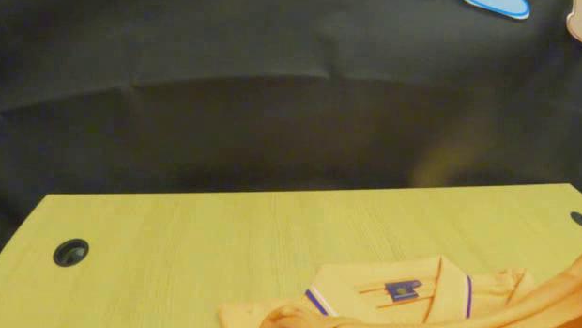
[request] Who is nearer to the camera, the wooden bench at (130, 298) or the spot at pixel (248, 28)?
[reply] The wooden bench at (130, 298)
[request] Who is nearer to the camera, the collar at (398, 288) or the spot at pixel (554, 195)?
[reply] The collar at (398, 288)
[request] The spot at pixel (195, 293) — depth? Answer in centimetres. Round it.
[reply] 28 centimetres
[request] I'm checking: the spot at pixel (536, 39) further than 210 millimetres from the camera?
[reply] Yes
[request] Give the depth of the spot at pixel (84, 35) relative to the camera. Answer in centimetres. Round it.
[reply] 37 centimetres
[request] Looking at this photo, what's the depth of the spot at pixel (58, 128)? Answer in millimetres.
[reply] 433 millimetres
